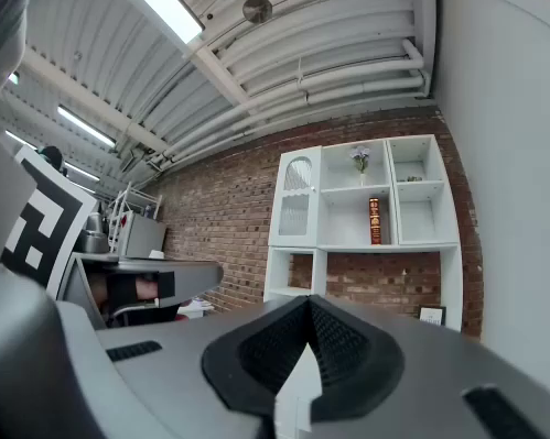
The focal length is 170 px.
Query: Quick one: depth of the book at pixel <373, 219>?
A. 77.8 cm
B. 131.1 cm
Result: A
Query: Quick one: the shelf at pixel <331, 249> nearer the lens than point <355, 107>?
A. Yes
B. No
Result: A
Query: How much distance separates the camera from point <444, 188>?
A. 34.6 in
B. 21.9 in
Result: B
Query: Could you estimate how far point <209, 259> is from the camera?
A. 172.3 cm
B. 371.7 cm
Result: A
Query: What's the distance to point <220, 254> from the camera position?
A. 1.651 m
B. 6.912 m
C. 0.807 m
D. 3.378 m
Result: A
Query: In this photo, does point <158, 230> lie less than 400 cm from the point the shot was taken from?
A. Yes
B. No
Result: A
